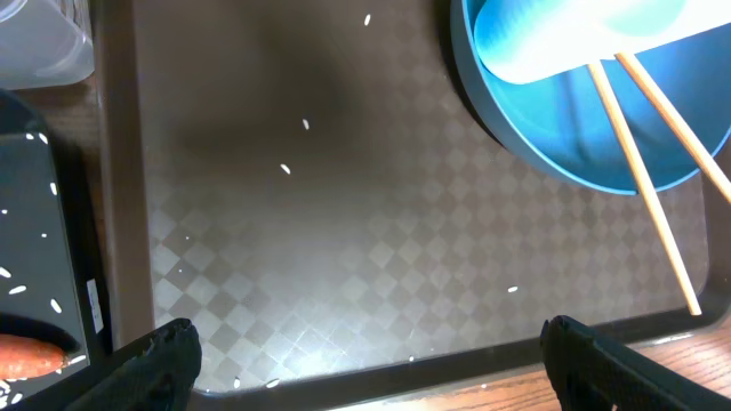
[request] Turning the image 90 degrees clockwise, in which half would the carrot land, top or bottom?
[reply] top
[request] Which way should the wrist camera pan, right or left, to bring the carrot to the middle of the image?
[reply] left
